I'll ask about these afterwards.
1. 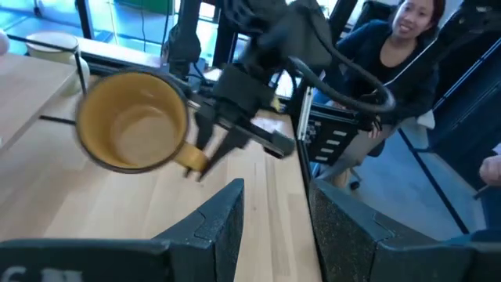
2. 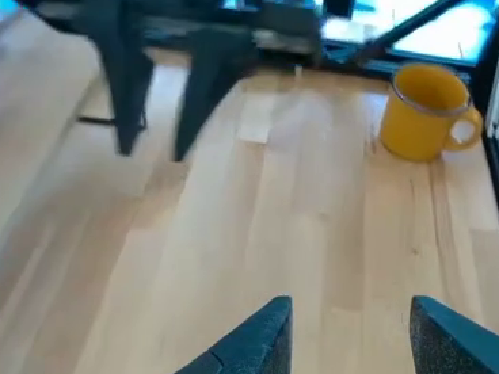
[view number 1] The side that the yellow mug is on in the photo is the left.
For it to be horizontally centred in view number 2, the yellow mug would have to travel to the left.
